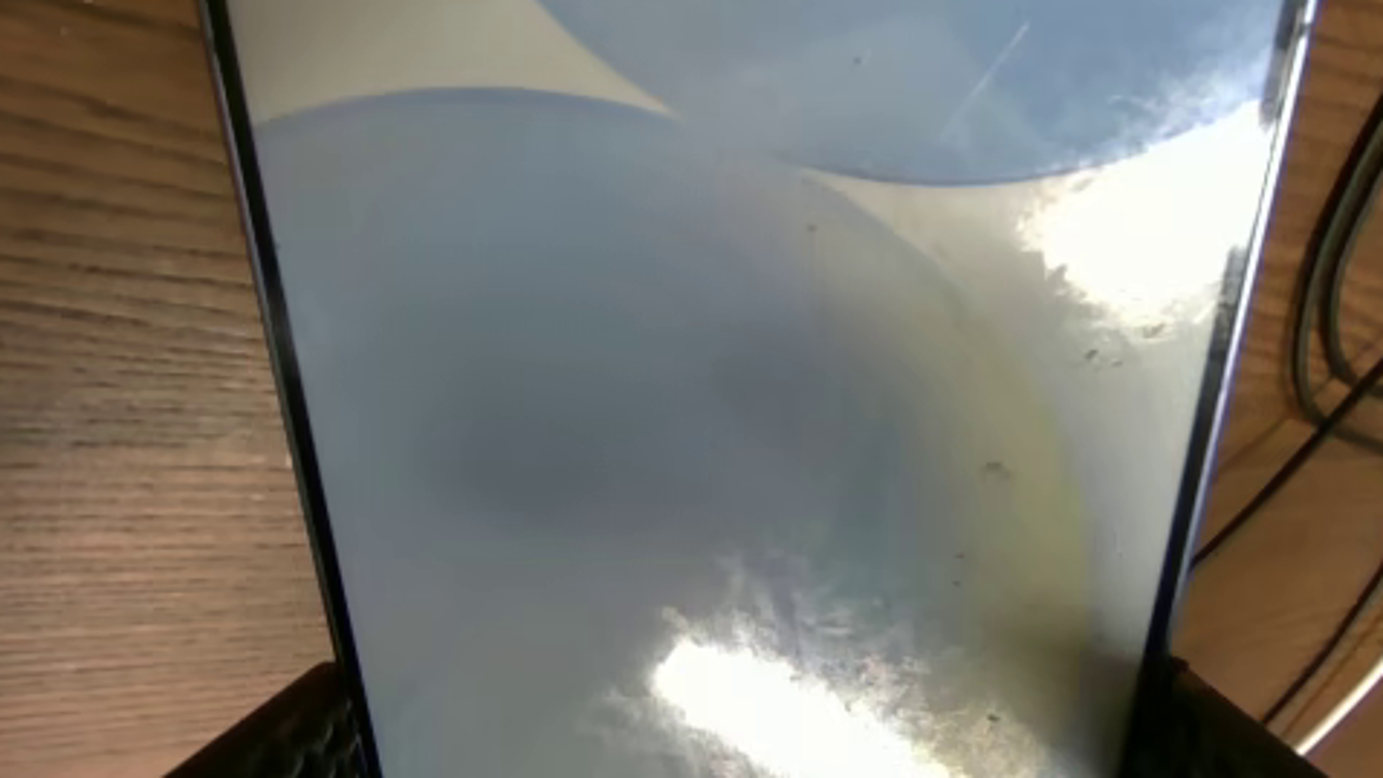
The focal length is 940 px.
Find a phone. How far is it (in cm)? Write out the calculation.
Location: (756, 157)
Endpoints: (282, 384), (1222, 384)
Span in pixels = 1222 − 282 = 940 px
Real span ≈ 7.6 cm
Distance from the camera = focal length × real span ÷ span in pixels = 940 × 7.6 ÷ 940 = 7.6 cm
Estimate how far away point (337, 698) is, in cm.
8.3
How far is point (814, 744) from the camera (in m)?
0.09
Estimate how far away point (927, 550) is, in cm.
8.2
